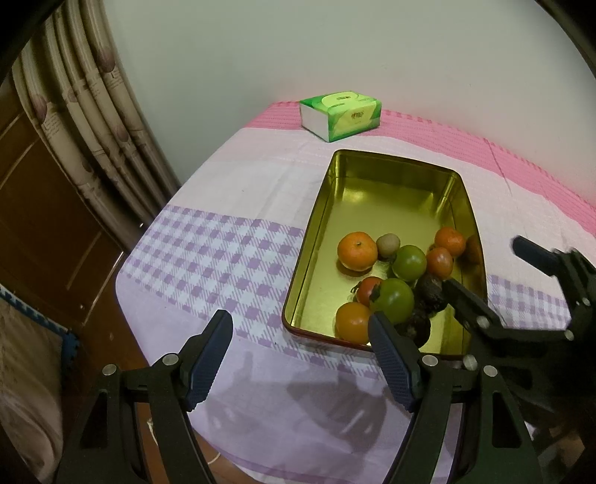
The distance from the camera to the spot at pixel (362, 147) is 0.350m.
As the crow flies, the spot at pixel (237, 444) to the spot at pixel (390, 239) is 0.248m.
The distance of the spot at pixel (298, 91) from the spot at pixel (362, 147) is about 0.288m.
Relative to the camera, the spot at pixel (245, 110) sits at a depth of 0.577m.
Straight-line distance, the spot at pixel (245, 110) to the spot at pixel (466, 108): 0.597m.
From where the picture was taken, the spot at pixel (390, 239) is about 0.220m away.
